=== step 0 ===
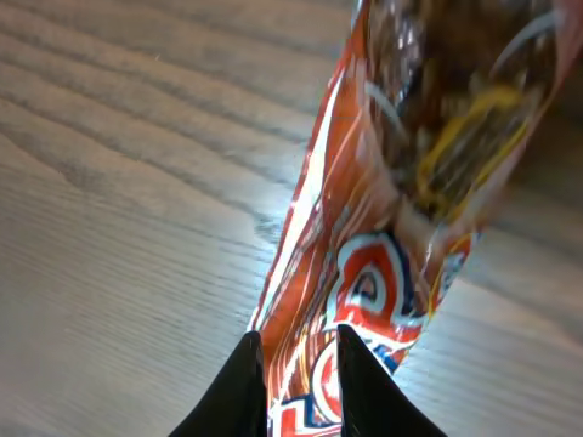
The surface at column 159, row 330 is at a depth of 168mm.
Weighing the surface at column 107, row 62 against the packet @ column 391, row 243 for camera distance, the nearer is the packet @ column 391, row 243.
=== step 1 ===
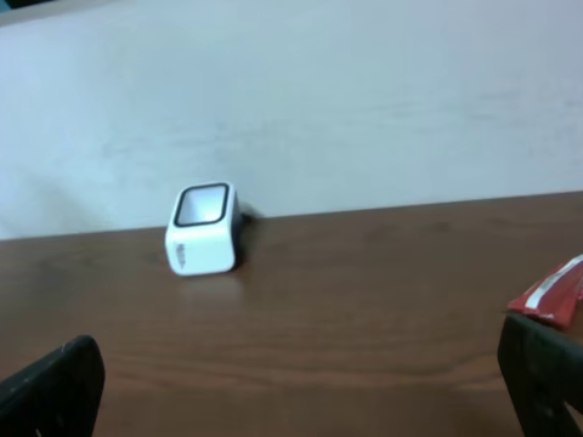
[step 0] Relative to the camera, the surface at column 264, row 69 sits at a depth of 108mm.
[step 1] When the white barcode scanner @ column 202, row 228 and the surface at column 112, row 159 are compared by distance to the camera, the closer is the white barcode scanner @ column 202, row 228.
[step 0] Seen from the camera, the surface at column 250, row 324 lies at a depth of 148mm.
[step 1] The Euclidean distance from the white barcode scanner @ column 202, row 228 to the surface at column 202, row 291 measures 79mm.
